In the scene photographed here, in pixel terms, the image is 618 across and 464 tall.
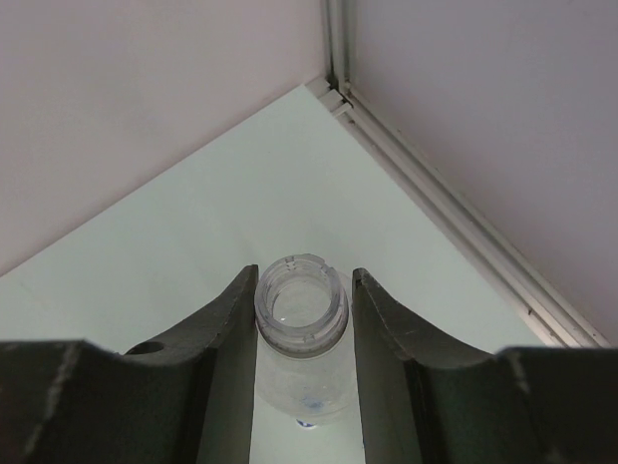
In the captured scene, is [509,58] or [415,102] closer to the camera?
[509,58]

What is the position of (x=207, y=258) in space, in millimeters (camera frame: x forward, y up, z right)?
(442, -31, -115)

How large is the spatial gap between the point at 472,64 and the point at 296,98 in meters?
0.24

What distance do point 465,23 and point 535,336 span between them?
0.979ft

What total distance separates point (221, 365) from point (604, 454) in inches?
2.44

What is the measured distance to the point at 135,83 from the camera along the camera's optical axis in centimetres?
38.3

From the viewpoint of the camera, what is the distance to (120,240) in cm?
46.0

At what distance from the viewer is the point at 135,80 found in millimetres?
380

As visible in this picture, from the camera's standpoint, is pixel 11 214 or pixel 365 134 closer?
pixel 11 214

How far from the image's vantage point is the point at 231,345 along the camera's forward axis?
86 mm

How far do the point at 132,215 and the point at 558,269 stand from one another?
1.603 ft

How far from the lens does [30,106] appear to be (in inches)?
13.33

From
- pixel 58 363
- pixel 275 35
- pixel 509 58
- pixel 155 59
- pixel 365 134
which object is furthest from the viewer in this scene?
pixel 365 134

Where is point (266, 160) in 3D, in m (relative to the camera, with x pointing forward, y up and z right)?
(0.482, 0.088, -0.052)

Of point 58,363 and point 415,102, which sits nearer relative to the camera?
point 58,363

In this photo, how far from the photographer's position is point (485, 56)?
0.33 m

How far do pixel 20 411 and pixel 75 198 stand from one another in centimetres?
48.5

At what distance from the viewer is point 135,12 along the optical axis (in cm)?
33.2

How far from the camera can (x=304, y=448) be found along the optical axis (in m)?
0.36

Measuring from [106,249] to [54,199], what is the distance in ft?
0.25

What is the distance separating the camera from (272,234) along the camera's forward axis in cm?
44.6

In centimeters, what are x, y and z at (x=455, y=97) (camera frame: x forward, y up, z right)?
(39.0, 13.5, 14.7)

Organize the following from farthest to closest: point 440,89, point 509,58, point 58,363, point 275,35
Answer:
point 275,35
point 440,89
point 509,58
point 58,363
